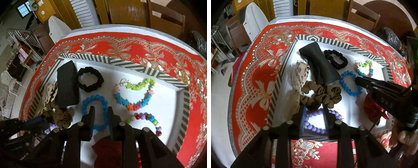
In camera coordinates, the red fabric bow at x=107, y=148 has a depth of 9 cm.
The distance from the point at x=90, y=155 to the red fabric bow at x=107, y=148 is 5 cm.
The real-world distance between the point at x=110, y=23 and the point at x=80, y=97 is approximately 88 cm.
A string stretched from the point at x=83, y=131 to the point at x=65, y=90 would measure 10 cm.
